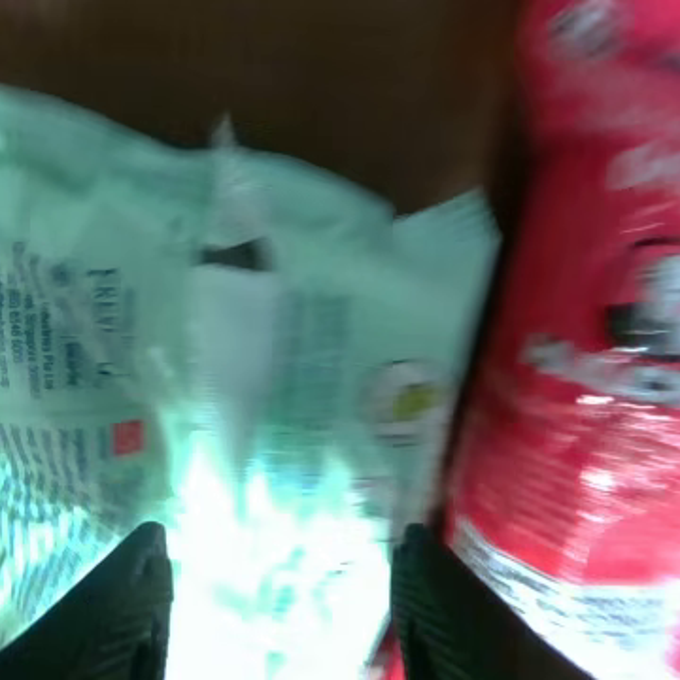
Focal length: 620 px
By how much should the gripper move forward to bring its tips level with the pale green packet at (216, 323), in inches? About 0.4 in
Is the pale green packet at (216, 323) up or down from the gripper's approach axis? Up
